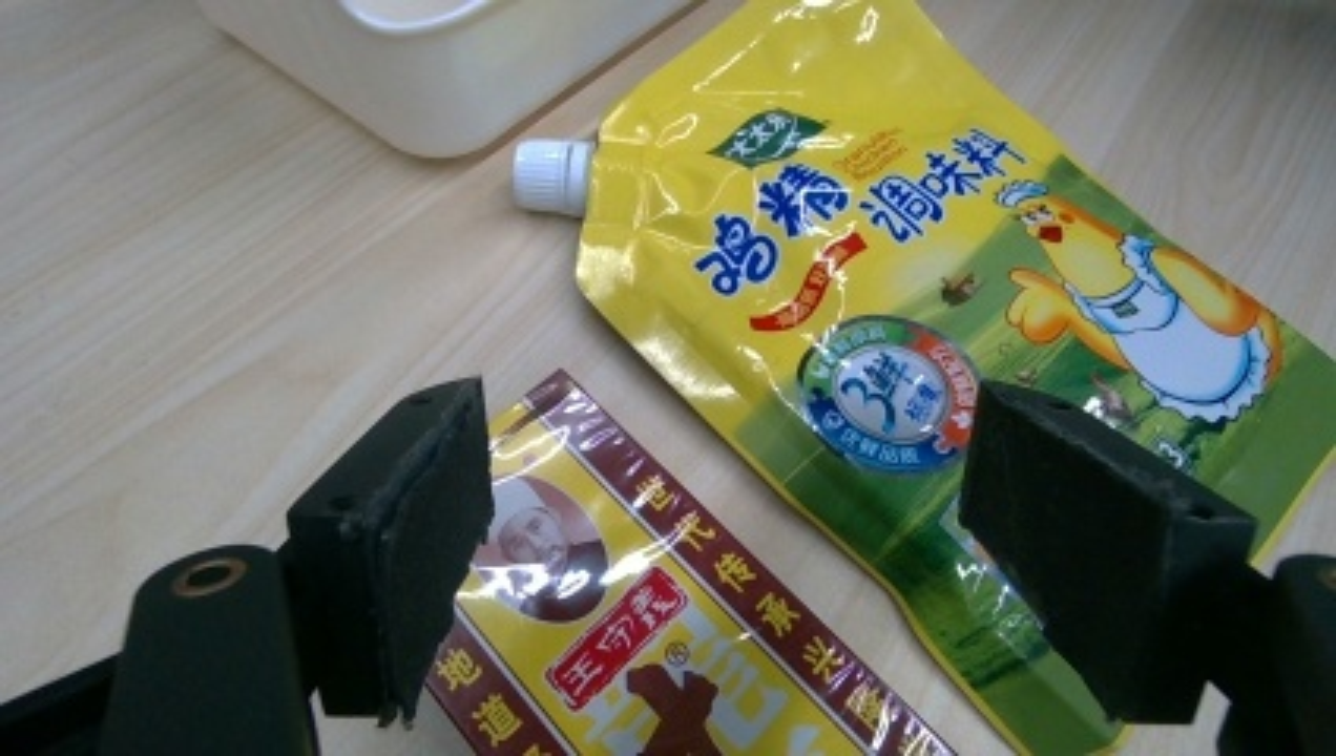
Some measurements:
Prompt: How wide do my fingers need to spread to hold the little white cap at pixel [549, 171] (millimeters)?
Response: 20mm

